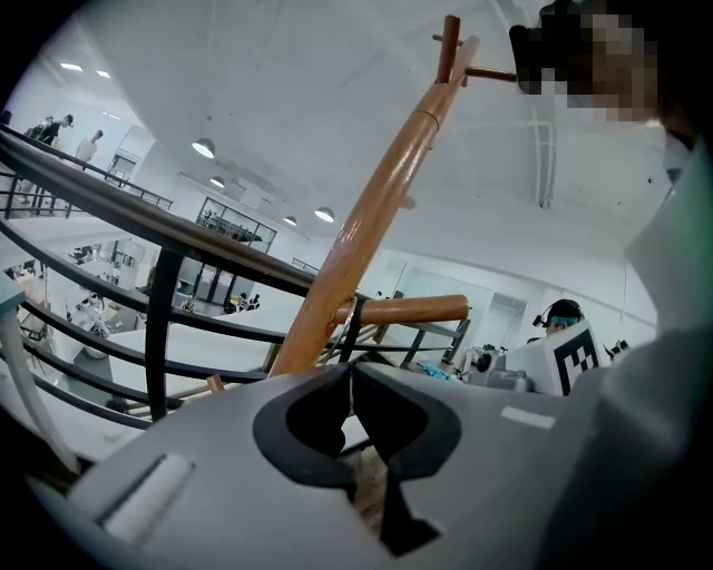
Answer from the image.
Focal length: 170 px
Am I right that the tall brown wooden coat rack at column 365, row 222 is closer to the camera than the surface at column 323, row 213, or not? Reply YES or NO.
YES
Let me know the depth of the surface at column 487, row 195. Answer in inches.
Approx. 90.4 inches
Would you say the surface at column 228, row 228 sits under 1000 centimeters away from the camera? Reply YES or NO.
YES
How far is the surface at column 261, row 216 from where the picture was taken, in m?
Approx. 5.541 meters
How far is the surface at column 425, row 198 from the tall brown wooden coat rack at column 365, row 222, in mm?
Approx. 3786 millimeters
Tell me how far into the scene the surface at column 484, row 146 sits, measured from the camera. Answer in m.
Approx. 1.589 meters
